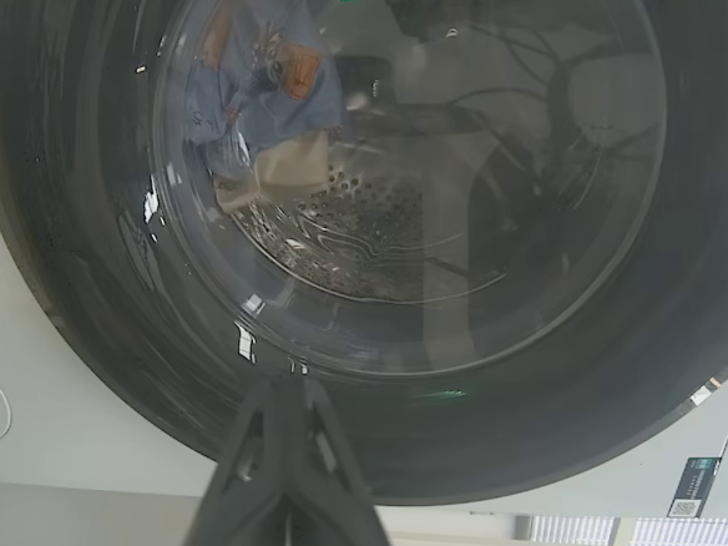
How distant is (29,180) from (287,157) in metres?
0.173

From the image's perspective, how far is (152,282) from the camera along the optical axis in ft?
1.204

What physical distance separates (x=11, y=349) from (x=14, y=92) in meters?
0.216

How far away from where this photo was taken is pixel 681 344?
0.355 m

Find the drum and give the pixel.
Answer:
(364, 225)

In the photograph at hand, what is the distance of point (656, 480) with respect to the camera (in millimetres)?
449

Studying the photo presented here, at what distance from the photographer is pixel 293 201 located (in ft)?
1.459

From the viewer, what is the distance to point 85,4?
0.292 m

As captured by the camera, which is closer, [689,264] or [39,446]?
[689,264]

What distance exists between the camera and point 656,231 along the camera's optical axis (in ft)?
1.124

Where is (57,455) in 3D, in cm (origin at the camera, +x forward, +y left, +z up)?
(48.9, 25.9, -15.6)

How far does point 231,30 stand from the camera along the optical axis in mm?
389

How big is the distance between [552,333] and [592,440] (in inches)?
2.80

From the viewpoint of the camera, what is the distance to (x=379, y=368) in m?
0.406

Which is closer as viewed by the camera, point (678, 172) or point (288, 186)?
point (678, 172)

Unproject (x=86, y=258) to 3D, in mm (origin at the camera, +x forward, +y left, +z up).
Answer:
(347, 164, 8)

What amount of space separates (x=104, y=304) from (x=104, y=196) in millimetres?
68
